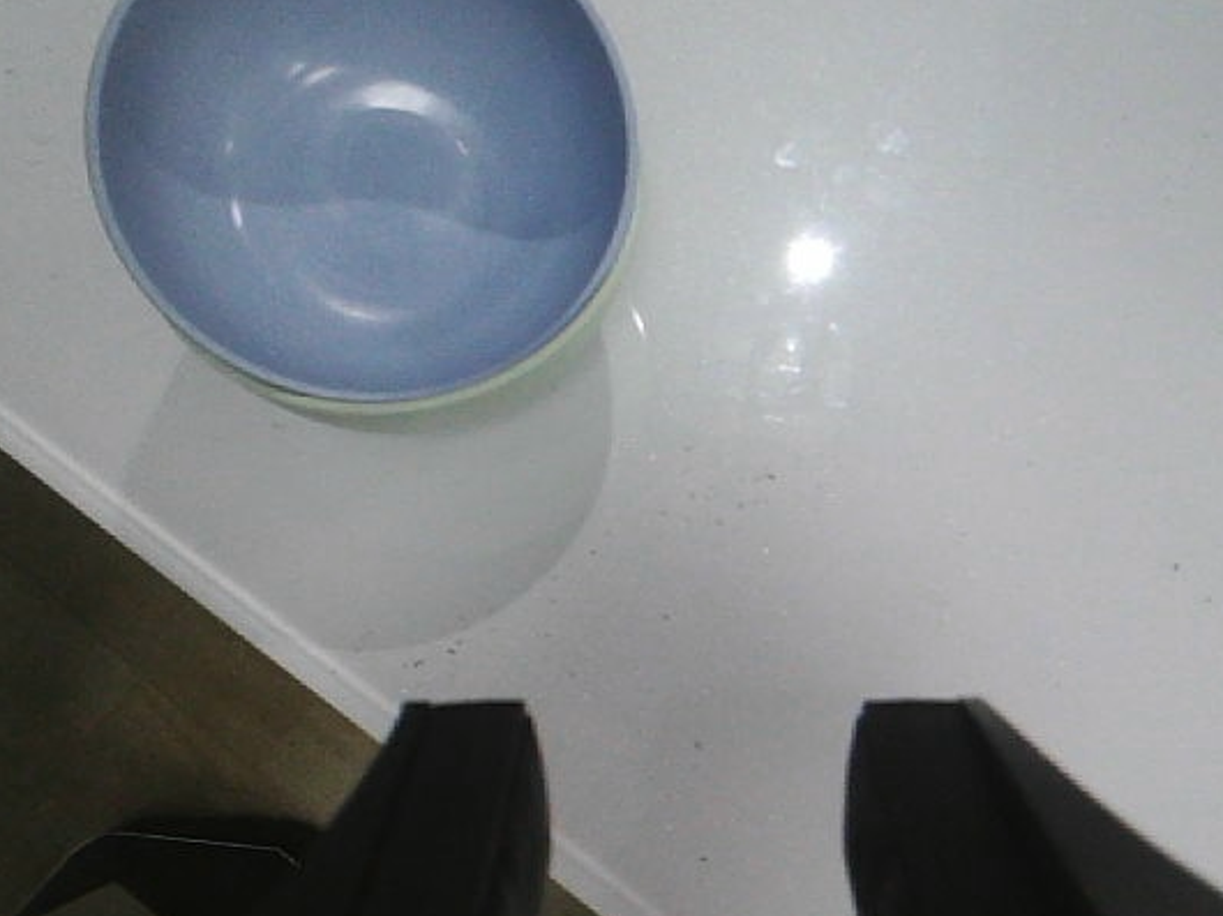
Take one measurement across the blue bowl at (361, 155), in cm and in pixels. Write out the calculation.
Actual span ≈ 13.5 cm
Edges: (93, 179), (631, 179)
Span in the image = 631 - 93 = 538 px
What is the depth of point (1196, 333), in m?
0.356
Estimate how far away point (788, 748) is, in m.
0.312
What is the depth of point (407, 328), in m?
0.341
